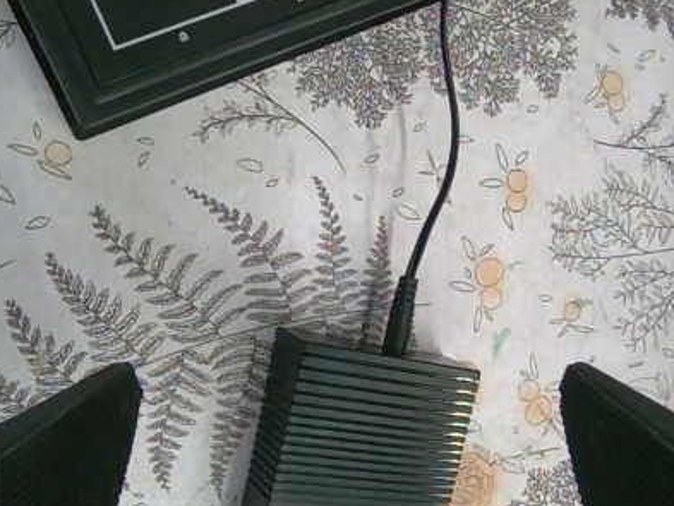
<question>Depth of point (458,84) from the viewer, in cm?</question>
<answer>Around 27.1 centimeters.</answer>
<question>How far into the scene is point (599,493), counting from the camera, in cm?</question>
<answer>Around 12.3 centimeters.</answer>
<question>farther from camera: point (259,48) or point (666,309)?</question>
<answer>Point (666,309).</answer>
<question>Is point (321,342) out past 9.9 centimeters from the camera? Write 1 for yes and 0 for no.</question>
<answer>1</answer>
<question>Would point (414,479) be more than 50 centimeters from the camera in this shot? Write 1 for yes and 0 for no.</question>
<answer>0</answer>
